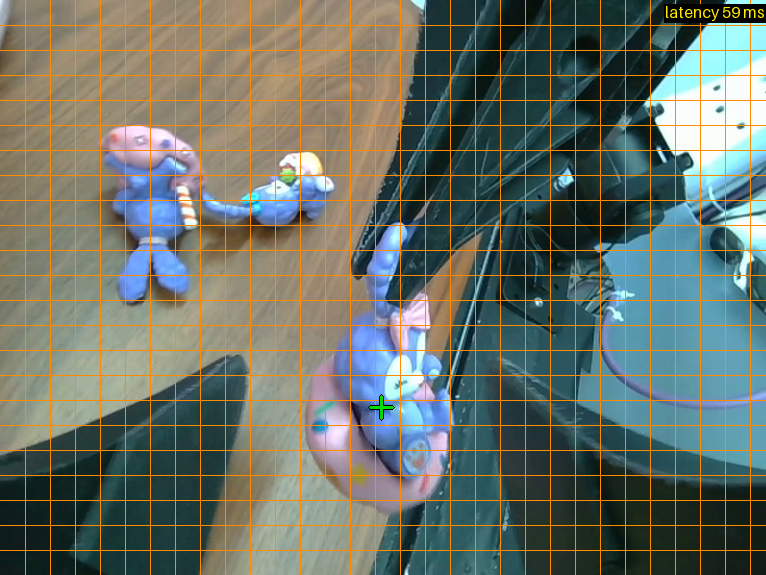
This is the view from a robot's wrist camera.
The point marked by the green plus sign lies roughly 0.6 inches from the fingertips.
